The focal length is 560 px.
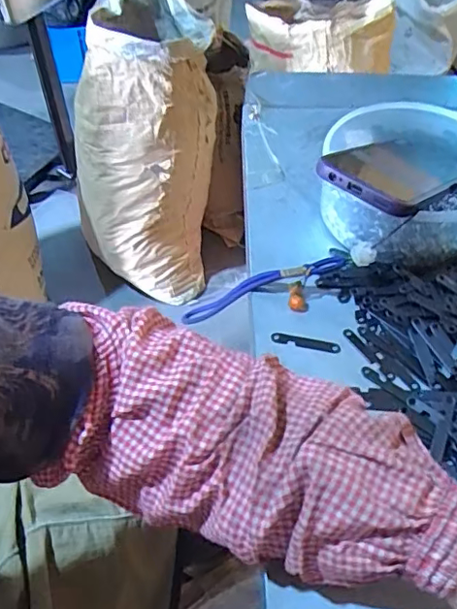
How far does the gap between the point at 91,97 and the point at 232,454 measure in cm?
97.3

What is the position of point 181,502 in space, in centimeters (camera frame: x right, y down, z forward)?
(-2.6, 11.2, 31.3)

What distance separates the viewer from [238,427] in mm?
302

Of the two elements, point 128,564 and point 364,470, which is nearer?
point 364,470

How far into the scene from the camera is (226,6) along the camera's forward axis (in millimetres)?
1490

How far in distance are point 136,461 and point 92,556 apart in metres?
0.234

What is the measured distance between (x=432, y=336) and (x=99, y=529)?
1.082 feet

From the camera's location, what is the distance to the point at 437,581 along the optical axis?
0.267 m

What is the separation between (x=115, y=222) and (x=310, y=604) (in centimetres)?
110.5

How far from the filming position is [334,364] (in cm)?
41.8

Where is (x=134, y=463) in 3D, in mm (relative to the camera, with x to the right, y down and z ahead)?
(-52, 88, 308)

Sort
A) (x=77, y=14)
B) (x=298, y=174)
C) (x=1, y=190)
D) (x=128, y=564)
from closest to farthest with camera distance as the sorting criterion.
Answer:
(x=128, y=564), (x=298, y=174), (x=1, y=190), (x=77, y=14)

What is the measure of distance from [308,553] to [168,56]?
0.969 m

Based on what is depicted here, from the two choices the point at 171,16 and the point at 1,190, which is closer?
the point at 1,190

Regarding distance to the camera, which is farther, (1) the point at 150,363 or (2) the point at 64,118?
(2) the point at 64,118

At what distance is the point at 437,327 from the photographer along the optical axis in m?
0.425

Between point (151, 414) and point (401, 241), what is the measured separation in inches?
10.60

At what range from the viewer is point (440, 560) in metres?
0.264

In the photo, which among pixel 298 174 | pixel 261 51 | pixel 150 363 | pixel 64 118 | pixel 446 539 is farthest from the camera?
pixel 64 118

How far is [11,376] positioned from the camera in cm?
27.1

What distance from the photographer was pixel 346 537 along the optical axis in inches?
10.83

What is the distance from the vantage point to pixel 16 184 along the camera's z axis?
46.79 inches

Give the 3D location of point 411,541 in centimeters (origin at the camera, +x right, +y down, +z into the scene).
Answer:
(8.8, 11.3, 26.8)
